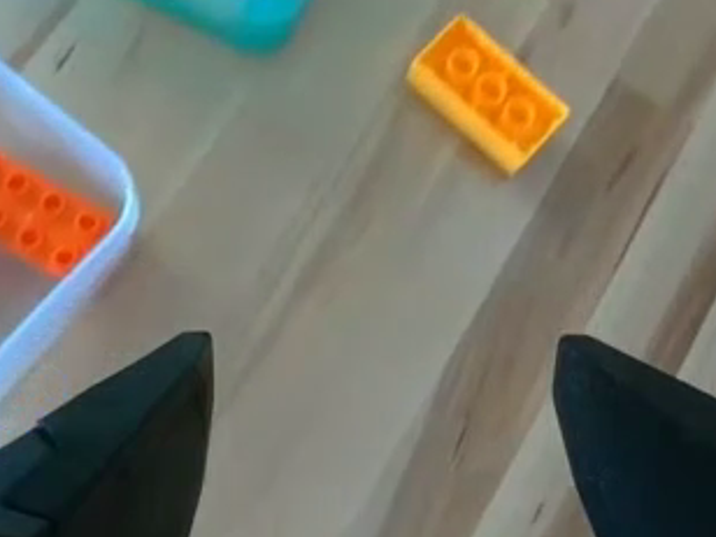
Input: How wide is the yellow-orange block at (480, 87), so I know how far to open the claw?
Output: 3.8 centimetres
Input: If I'm looking through this camera, how far away is the yellow-orange block at (480, 87)?
Output: 32.8 centimetres
Input: The yellow-orange block at (480, 87) — how long is it?
Output: 6.7 centimetres
